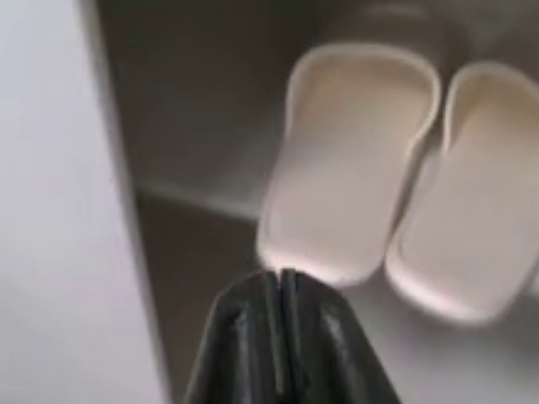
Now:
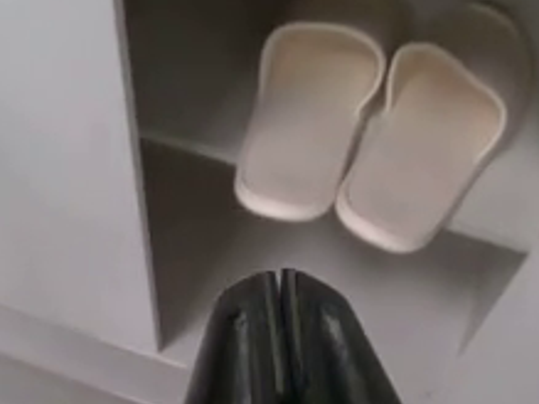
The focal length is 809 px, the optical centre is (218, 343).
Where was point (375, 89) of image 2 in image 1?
[430, 122]
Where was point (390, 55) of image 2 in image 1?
[446, 79]
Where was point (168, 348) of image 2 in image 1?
out of view
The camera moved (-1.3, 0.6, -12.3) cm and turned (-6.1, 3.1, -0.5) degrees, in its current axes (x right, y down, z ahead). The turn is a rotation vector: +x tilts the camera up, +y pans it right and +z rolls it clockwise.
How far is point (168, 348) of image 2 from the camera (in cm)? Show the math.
Match in image 1: out of view, so can't triangulate
Estimated depth ≈ 80.6 cm
